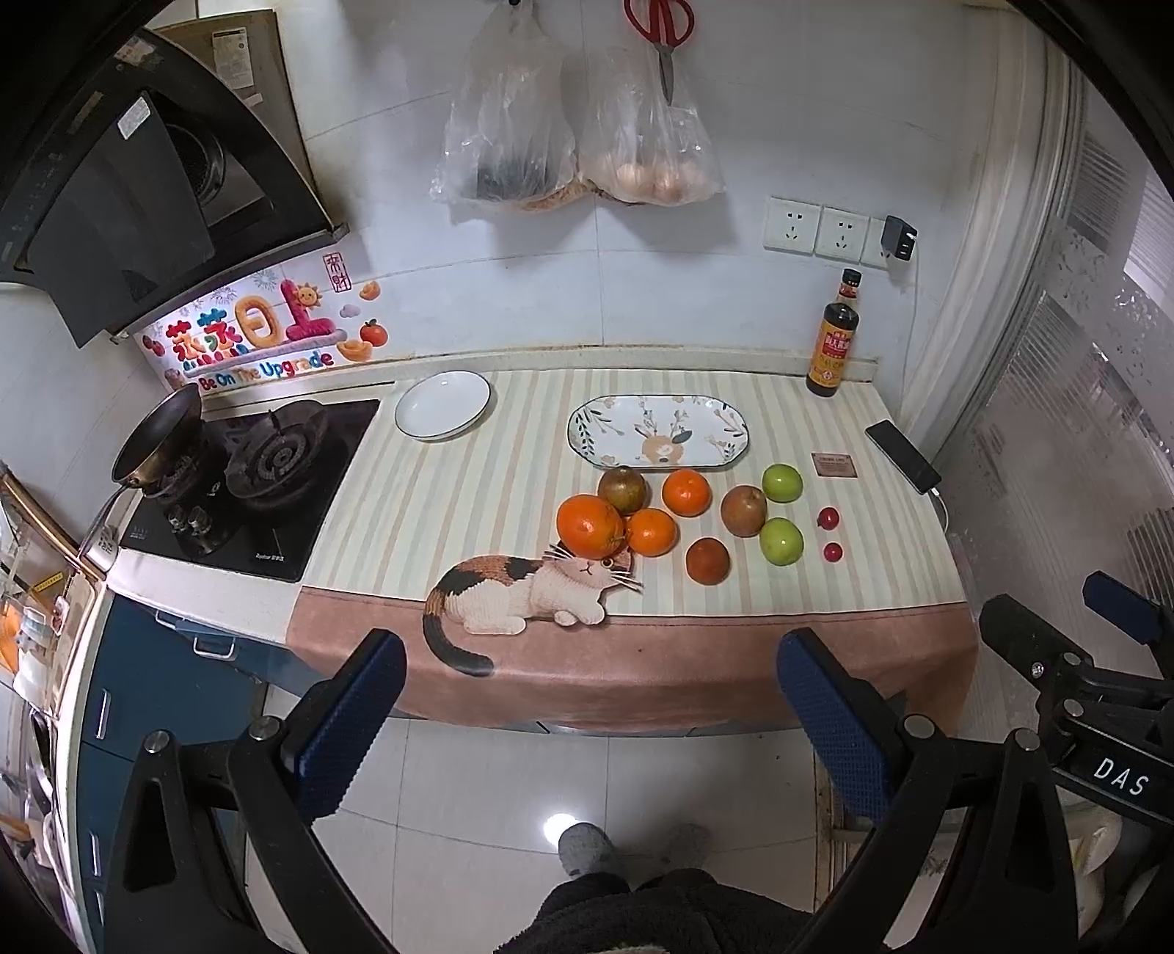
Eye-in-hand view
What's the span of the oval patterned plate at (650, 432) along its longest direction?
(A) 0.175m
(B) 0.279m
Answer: B
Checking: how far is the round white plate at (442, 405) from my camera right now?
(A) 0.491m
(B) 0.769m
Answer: B
